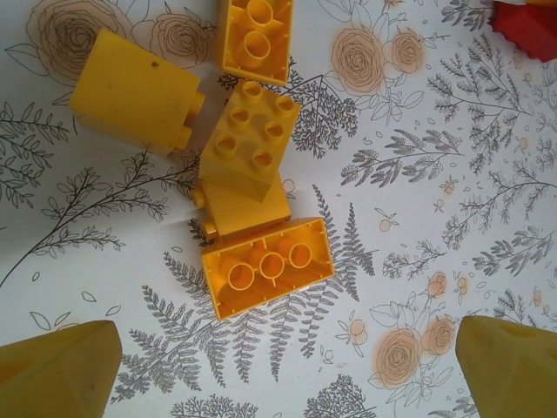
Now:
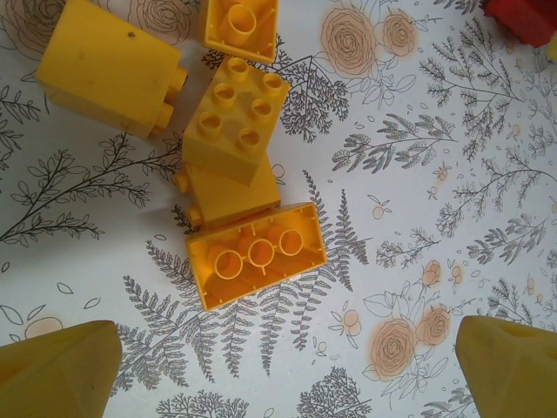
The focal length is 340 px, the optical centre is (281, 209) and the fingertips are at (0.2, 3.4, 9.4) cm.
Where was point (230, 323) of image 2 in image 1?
[241, 331]
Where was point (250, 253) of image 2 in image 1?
[261, 266]
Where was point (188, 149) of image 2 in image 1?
[205, 169]
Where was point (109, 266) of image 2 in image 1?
[129, 275]
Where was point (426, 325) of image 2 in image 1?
[431, 335]
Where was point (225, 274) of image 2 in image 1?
[238, 286]
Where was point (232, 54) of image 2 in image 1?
[247, 77]
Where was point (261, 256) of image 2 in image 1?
[272, 268]
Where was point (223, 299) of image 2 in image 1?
[235, 309]
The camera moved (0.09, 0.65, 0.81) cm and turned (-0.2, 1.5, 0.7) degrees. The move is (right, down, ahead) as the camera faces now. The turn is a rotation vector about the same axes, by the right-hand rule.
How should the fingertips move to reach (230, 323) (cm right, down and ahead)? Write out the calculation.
Same point in image 1: (241, 331)
Lens distortion: small
Corrected for the turn = (241, 331) rotated by (0.2, -1.5, -0.7) degrees = (233, 331)
Disparity in y = 331 − 323 = 8 px, too small to triangulate
Depth by eye ≈ 17.2 cm
Right of the camera = (x − centre x) × depth / focal length = (230 − 281) × 17.2 / 340 = -2.6 cm
Down from the camera = (y − centre y) × depth / focal length = (323 − 209) × 17.2 / 340 = 5.8 cm
From the fingertips = (right, down, depth) − fingertips = (-2.6, 5.8, 17.2) − (0.2, 3.4, 9.4) = (-2.8, 2.4, 7.8) cm
Between the fingers? no
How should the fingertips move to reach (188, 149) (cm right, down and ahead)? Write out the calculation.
Same point in image 1: (205, 169)
Lens distortion: small
Corrected for the turn = (205, 169) rotated by (0.2, -1.5, -0.7) degrees = (195, 169)
Disparity in y = 169 − 149 = 20 px
Pixels from centre = 169 − 209 = -40 px
Depth = (focal length × move down − pixels from centre × move ahead) / disparity = (340 × 0.65 − (-40) × 0.81) / 20 = (221 − (-32.4)) / 20 = 253.4 / 20 = 12.7 cm
Right of the camera = (x − centre x) × depth / focal length = (188 − 281) × 12.7 / 340 = -3.5 cm
Down from the camera = (y − centre y) × depth / focal length = (149 − 209) × 12.7 / 340 = -2.2 cm
From the fingertips = (right, down, depth) − fingertips = (-3.5, -2.2, 12.7) − (0.2, 3.4, 9.4) = (-3.7, -5.6, 3.3) cm
Between the fingers? no
